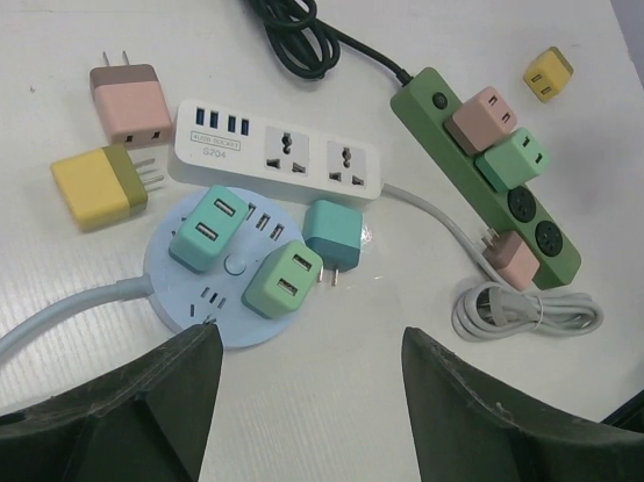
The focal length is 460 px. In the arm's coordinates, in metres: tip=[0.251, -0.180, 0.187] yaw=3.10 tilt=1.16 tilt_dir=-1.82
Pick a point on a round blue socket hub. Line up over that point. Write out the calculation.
Round blue socket hub: at (187, 299)
Spot straight below the gripper: (204, 359)
Gap right in the picture ≈ -0.018 m
Gap up in the picture ≈ 0.035 m
Picture right, in the arm's axes = (cos(yaw), sin(yaw)) = (cos(3.10), sin(3.10)) = (-0.999, 0.042)
Picture up, in the arm's axes = (-sin(yaw), cos(yaw)) = (-0.042, -0.999)
Move = gap right × picture right + gap up × picture up = -0.018 × (-0.999, 0.042) + 0.035 × (-0.042, -0.999) = (0.017, -0.036) m
Goal = tip + move = (0.251, -0.180) + (0.017, -0.036) = (0.268, -0.216) m
Length of the move = √(0.017² + (-0.036)²) = 0.040 m
Lined up to begin with (within 0.02 m)? 0.040 ≥ 0.02, so no
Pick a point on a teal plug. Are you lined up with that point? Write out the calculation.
Teal plug: at (210, 225)
Spot straight below the gripper: (204, 359)
Gap right in the picture ≈ -0.016 m
Gap up in the picture ≈ 0.067 m
Picture right, in the arm's axes = (cos(yaw), sin(yaw)) = (cos(3.10), sin(3.10)) = (-0.999, 0.042)
Picture up, in the arm's axes = (-sin(yaw), cos(yaw)) = (-0.042, -0.999)
Move = gap right × picture right + gap up × picture up = -0.016 × (-0.999, 0.042) + 0.067 × (-0.042, -0.999) = (0.013, -0.068) m
Goal = tip + move = (0.251, -0.180) + (0.013, -0.068) = (0.264, -0.248) m
Length of the move = √(0.013² + (-0.068)²) = 0.069 m
Lined up (within 0.02 m)? 0.069 ≥ 0.02, so no
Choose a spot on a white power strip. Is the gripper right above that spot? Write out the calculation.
White power strip: at (223, 145)
Spot straight below the gripper: (204, 359)
Gap right in the picture ≈ -0.004 m
Gap up in the picture ≈ 0.141 m
Picture right, in the arm's axes = (cos(yaw), sin(yaw)) = (cos(3.10), sin(3.10)) = (-0.999, 0.042)
Picture up, in the arm's axes = (-sin(yaw), cos(yaw)) = (-0.042, -0.999)
Move = gap right × picture right + gap up × picture up = -0.004 × (-0.999, 0.042) + 0.141 × (-0.042, -0.999) = (-0.002, -0.141) m
Goal = tip + move = (0.251, -0.180) + (-0.002, -0.141) = (0.249, -0.321) m
Length of the move = √((-0.002)² + (-0.141)²) = 0.141 m
Lined up (within 0.02 m)? 0.141 ≥ 0.02, so no
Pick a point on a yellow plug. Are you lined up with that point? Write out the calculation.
Yellow plug: at (100, 185)
Spot straight below the gripper: (204, 359)
Gap right in the picture ≈ -0.074 m
Gap up in the picture ≈ 0.100 m
Picture right, in the arm's axes = (cos(yaw), sin(yaw)) = (cos(3.10), sin(3.10)) = (-0.999, 0.042)
Picture up, in the arm's axes = (-sin(yaw), cos(yaw)) = (-0.042, -0.999)
Move = gap right × picture right + gap up × picture up = -0.074 × (-0.999, 0.042) + 0.100 × (-0.042, -0.999) = (0.070, -0.103) m
Goal = tip + move = (0.251, -0.180) + (0.070, -0.103) = (0.321, -0.283) m
Length of the move = √(0.070² + (-0.103)²) = 0.125 m
Lined up (within 0.02 m)? 0.125 ≥ 0.02, so no
